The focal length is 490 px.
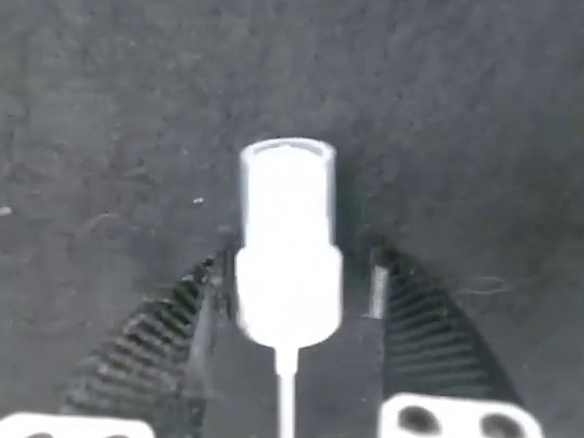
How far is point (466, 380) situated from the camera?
0.09m

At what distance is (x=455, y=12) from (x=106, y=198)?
8.3cm

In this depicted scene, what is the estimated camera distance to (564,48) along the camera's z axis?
93mm

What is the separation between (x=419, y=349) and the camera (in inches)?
3.69

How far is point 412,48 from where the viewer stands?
0.09 meters

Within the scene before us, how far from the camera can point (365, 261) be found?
0.12m

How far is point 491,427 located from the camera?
7.5 cm

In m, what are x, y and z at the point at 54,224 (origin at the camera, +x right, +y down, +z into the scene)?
(-0.057, 0.001, 0.116)

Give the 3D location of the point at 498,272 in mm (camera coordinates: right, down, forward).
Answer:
(49, 13, 118)

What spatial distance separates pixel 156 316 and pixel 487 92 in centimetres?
8.1

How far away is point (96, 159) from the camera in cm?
10.7

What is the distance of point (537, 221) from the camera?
0.365 feet

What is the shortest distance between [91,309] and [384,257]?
77 millimetres

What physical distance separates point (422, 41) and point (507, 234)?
0.05 m

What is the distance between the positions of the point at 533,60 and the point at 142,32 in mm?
76

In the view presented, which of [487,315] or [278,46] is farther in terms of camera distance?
[487,315]

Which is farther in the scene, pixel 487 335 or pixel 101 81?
pixel 487 335

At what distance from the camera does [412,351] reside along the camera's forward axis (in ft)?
0.31

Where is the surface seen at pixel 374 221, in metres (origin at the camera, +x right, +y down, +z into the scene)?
(0.019, 0.001, 0.113)

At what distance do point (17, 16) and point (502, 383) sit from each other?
0.369 feet

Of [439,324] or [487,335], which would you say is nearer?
[439,324]
